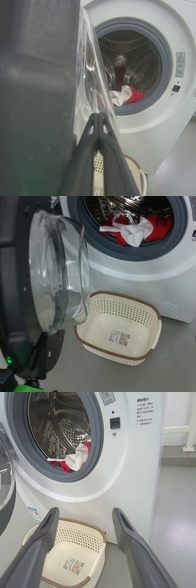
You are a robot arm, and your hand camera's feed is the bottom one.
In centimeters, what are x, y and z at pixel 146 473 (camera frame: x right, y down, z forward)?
(11.0, -3.8, 32.7)

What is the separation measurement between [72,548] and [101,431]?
480 millimetres

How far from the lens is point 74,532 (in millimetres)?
565

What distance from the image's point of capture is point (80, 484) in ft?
1.489

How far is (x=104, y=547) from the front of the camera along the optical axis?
400 millimetres

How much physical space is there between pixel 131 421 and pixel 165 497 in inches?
22.79

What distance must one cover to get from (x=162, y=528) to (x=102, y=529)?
0.879ft

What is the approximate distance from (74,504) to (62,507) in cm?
7.0

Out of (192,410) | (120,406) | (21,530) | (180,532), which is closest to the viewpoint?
(120,406)

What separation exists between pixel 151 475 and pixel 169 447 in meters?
0.859

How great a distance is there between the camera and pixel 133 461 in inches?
12.67

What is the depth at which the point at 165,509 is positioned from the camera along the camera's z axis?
0.686 metres

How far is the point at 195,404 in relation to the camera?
822 millimetres

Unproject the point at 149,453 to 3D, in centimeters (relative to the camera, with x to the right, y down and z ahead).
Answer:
(10.7, -7.7, 29.9)

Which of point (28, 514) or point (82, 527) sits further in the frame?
point (28, 514)

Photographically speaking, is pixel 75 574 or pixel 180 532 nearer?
pixel 75 574

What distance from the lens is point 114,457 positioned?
0.353 m

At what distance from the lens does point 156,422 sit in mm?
263

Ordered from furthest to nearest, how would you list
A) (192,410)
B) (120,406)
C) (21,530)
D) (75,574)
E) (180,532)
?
(192,410) → (21,530) → (180,532) → (75,574) → (120,406)

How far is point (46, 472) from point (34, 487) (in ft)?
0.348

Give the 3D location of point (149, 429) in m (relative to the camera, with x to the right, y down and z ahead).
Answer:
(0.099, -0.117, 0.273)

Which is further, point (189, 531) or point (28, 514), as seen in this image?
point (28, 514)

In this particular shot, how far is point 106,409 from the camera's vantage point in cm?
29.4
